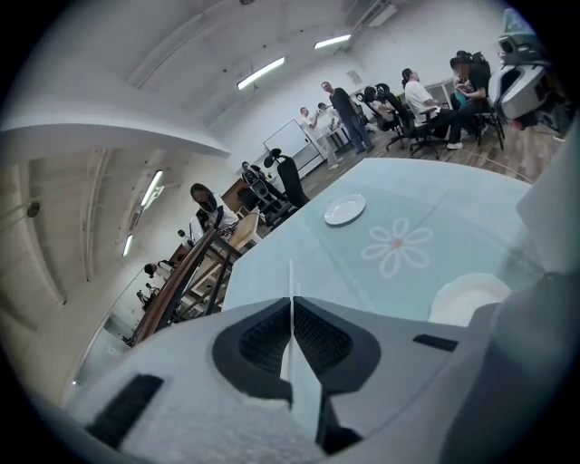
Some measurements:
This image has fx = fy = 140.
* **more remote of point (179, 253) and point (236, 254):** point (179, 253)
* **point (351, 227) depth from viewpoint:** 0.4 metres
* **lens-to-point (367, 148) distance:** 2.6 metres
* **which farther point (346, 250) vs point (284, 151):** point (284, 151)
* **sensor-to-point (381, 155) distance:** 2.1 metres
